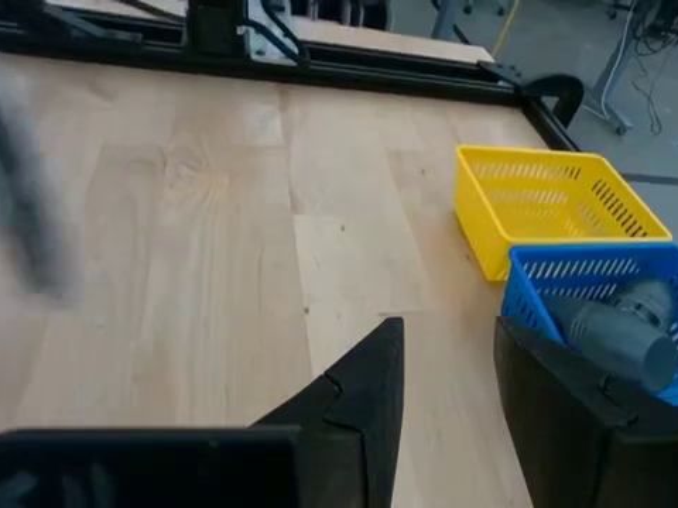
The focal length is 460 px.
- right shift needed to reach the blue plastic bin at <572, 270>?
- Yes.
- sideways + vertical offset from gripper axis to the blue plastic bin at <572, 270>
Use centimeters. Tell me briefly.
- Move 11.0 cm right and 6.7 cm down.
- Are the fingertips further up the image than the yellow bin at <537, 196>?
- No.
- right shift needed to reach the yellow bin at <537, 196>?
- Yes.
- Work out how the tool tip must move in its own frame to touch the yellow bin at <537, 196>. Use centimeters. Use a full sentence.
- Move the gripper 11.3 cm right, 4.1 cm down and 32.0 cm forward.
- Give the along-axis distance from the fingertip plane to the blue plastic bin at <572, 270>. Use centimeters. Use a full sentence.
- Measured along the approach axis, the fingertips are short of the blue plastic bin at <572, 270> by 20.5 cm.
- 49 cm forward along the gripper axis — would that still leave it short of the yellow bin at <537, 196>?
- No.
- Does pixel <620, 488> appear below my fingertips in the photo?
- Yes.
